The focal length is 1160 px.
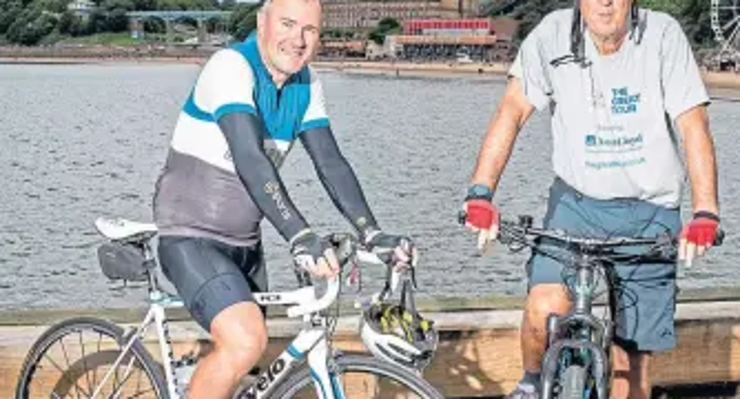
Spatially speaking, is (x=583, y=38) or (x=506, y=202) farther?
(x=506, y=202)

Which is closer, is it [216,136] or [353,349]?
[216,136]

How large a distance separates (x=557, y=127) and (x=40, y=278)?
18.5 meters

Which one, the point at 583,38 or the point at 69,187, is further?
the point at 69,187

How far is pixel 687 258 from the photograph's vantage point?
163 inches

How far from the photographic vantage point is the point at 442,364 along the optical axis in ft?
20.8

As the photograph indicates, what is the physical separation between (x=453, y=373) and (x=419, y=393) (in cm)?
228

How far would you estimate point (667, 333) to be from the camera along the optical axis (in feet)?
15.0

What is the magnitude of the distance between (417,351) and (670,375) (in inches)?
113

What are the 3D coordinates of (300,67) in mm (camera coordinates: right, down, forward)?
(-268, -510, 4586)

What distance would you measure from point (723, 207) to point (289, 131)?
29479mm

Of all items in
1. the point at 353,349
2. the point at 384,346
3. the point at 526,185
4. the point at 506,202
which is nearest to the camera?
the point at 384,346

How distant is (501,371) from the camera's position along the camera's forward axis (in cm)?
641

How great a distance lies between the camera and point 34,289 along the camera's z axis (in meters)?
20.7

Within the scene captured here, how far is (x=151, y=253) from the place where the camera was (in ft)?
15.6

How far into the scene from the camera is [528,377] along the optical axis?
4621 millimetres

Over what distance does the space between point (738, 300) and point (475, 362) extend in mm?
2362

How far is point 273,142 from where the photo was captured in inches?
186

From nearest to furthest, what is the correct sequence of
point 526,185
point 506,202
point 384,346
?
point 384,346, point 506,202, point 526,185

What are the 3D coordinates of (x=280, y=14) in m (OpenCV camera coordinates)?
(-0.34, -0.70, 4.51)

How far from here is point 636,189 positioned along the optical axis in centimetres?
468

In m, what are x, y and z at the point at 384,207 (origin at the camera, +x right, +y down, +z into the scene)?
(0.40, 0.21, 31.78)

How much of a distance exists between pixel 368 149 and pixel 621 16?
161 feet
